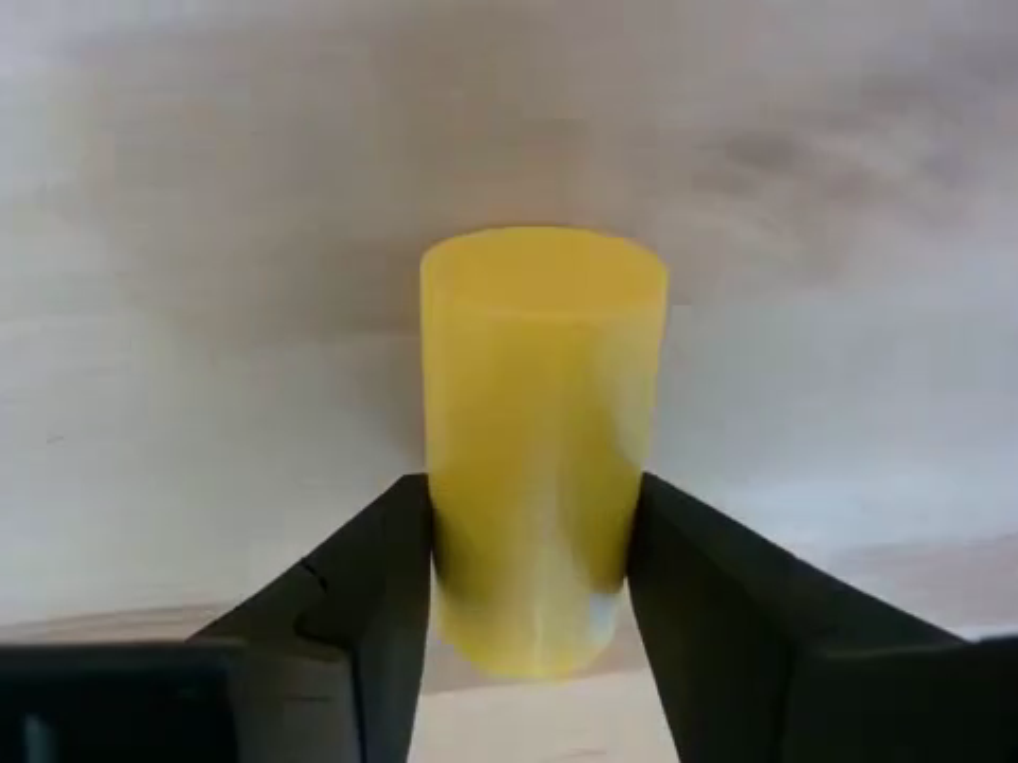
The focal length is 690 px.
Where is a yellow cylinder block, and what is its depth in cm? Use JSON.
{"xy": [541, 295], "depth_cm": 7.8}
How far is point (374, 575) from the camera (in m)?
0.07
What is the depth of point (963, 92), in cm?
8.8
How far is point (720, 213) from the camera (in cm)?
9.5
